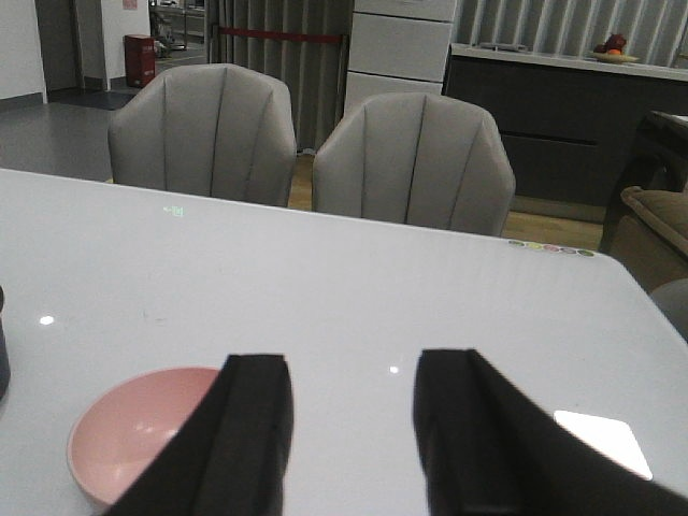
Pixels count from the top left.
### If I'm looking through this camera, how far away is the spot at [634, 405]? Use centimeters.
Along the camera's viewing axis, the spot at [634, 405] is 53.1 centimeters out.

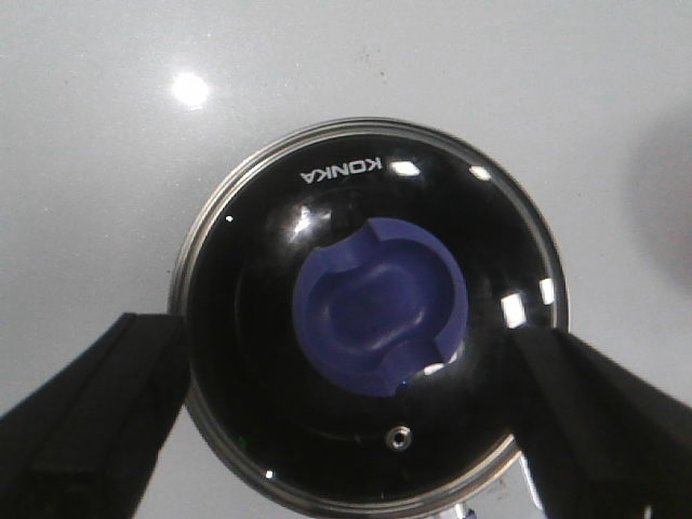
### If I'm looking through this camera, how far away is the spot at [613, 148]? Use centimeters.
Along the camera's viewing axis, the spot at [613, 148] is 33.1 centimeters out.

